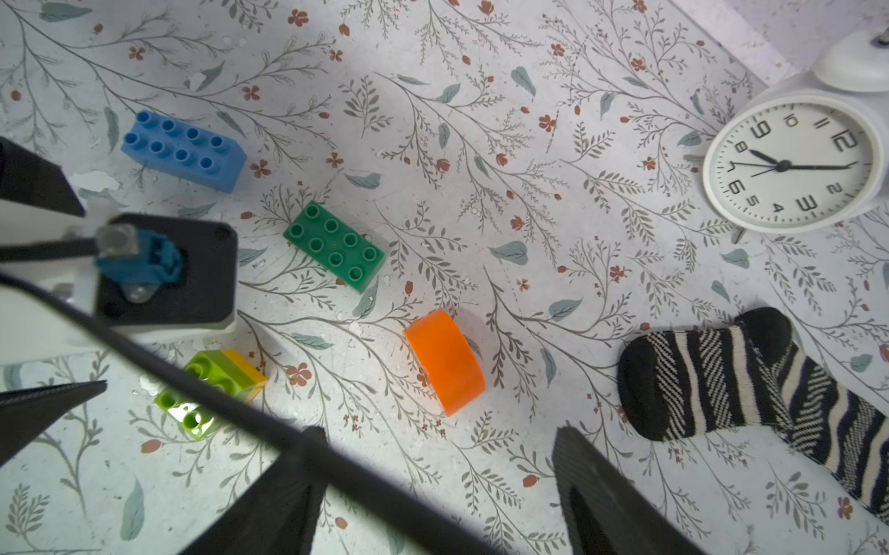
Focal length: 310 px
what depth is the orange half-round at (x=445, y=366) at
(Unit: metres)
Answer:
0.195 metres
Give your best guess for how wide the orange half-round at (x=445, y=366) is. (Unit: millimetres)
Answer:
32 millimetres
